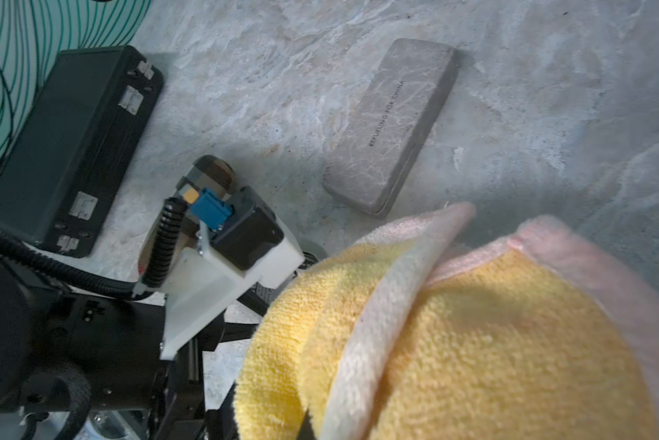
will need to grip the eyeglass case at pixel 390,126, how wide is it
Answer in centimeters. 7.4 centimeters
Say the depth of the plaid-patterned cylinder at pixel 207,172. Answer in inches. 13.8 inches
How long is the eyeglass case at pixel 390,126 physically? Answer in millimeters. 169 millimeters
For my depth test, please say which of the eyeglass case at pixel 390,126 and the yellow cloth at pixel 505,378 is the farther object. the eyeglass case
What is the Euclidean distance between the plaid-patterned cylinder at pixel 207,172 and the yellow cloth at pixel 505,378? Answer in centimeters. 36.1 centimeters
